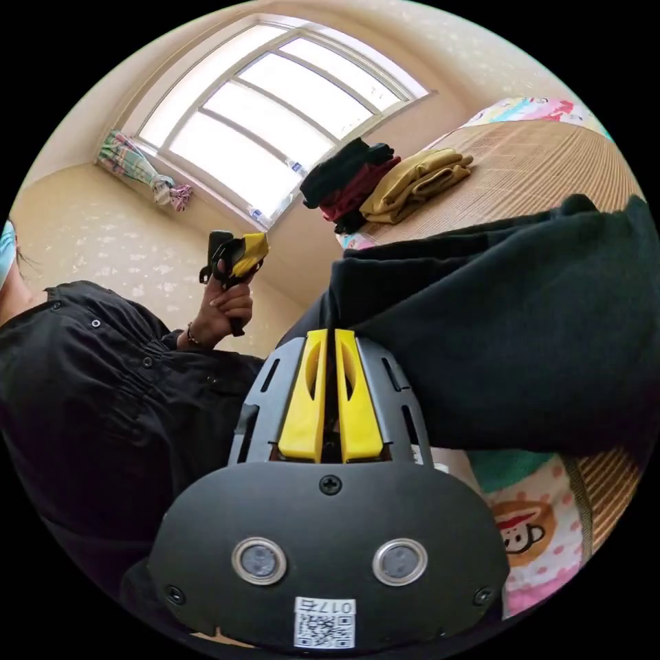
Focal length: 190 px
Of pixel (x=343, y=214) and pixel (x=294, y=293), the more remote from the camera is pixel (x=294, y=293).
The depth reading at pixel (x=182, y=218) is 3 feet.
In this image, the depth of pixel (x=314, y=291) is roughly 5 feet.
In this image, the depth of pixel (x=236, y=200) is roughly 4 feet.
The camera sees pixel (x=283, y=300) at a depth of 5 feet.
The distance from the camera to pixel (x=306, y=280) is 5 feet.
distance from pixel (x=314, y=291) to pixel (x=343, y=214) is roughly 3 feet
